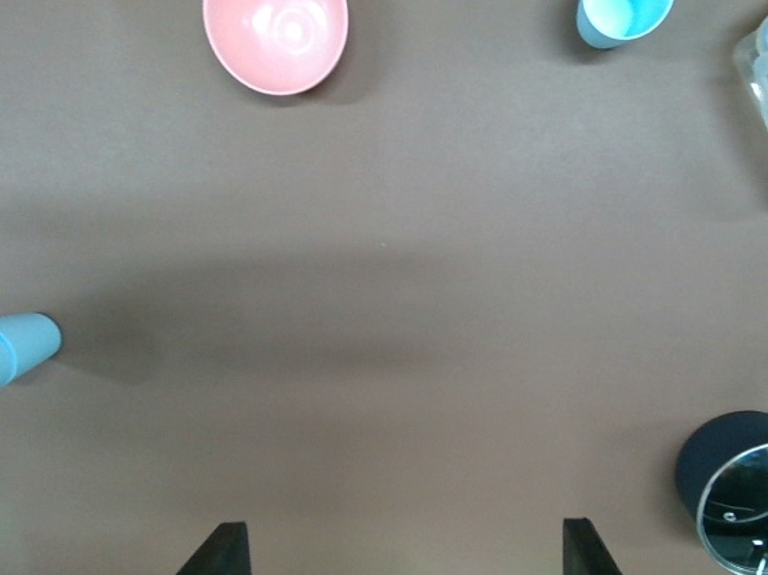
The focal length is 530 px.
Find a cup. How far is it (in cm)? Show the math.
Location: (610, 24)
Edges: (577, 24), (658, 24)
Size in the image = 658 − 577 = 81 px
Actual size ≈ 7.2 cm
Distance from the camera = focal length × actual size ÷ size in the image = 530 × 7.2 ÷ 81 = 47.1 cm
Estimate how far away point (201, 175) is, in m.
0.580
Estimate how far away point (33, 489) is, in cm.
70.4
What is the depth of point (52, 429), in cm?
67.7
